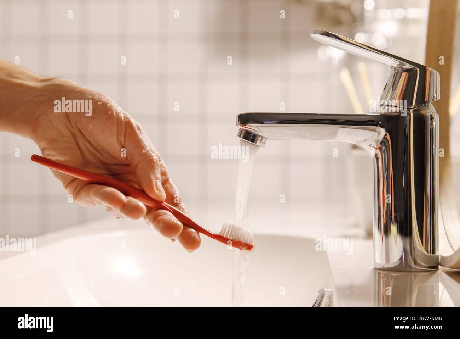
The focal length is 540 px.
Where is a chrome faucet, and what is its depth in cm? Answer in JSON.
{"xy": [387, 151], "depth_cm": 38.8}
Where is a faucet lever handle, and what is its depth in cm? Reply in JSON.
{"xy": [401, 75], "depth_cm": 37.5}
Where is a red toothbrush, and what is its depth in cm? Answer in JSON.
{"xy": [139, 194], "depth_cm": 41.0}
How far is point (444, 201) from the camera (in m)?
0.43
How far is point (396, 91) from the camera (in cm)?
38.0
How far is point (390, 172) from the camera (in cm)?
38.9
